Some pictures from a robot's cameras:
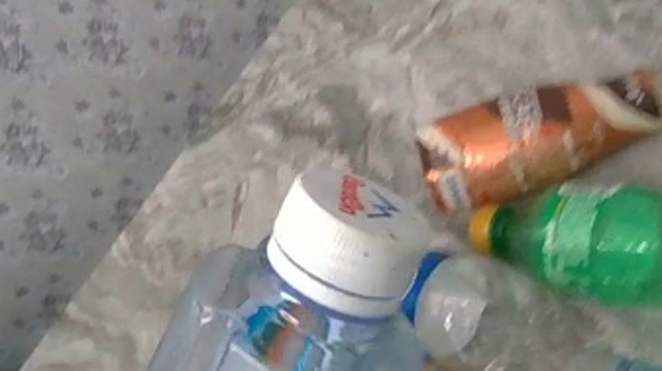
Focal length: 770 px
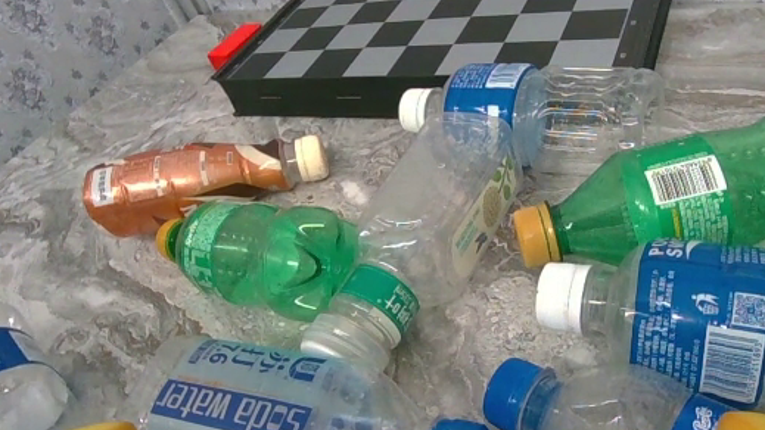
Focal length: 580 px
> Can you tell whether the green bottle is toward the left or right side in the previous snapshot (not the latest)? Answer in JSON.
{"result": "right"}
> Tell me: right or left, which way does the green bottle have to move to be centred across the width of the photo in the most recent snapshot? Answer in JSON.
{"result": "right"}
